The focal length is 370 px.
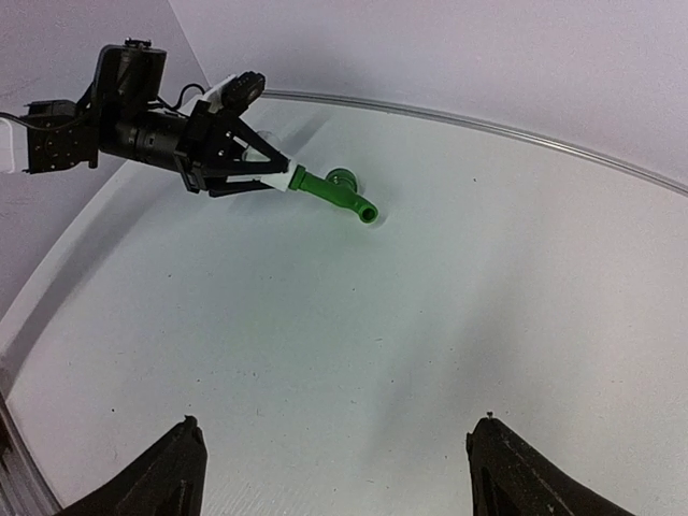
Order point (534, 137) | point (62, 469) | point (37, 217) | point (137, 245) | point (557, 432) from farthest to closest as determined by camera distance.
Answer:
point (37, 217)
point (137, 245)
point (534, 137)
point (62, 469)
point (557, 432)

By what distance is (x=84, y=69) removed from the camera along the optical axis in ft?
1.707

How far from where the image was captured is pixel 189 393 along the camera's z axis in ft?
1.139

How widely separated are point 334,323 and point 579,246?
0.274m

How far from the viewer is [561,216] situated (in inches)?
14.37

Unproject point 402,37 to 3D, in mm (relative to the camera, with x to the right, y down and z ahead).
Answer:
(95, -317, 461)

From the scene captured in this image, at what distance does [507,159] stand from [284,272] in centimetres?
31.3

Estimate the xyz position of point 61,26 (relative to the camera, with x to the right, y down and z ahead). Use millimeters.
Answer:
(-490, -415, 444)

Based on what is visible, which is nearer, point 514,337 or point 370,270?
point 514,337

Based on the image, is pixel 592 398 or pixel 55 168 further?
pixel 55 168

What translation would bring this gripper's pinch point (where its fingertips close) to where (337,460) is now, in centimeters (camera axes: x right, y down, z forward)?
(-0.1, 12.0, 18.9)

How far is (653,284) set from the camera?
0.292 metres

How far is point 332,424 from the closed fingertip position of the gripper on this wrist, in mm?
229

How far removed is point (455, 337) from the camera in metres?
0.322

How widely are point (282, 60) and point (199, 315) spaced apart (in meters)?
0.486

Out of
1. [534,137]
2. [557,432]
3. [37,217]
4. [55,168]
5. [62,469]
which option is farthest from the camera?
[37,217]

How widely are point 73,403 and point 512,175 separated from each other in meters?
0.623

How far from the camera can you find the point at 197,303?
41.0 centimetres

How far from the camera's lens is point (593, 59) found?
1.081 feet

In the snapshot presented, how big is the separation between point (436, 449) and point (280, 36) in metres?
0.647

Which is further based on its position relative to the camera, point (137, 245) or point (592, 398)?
point (137, 245)

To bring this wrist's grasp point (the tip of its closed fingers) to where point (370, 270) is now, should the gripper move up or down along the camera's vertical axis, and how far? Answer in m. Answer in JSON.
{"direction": "up", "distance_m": 0.039}

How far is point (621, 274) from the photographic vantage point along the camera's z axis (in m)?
0.309

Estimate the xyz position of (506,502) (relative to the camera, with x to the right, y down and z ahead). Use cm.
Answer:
(4.5, 6.4, 7.6)

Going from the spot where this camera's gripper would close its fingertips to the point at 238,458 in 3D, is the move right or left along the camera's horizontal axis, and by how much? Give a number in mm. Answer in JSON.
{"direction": "left", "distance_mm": 92}

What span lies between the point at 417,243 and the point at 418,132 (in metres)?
0.194

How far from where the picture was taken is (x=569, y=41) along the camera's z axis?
332 millimetres
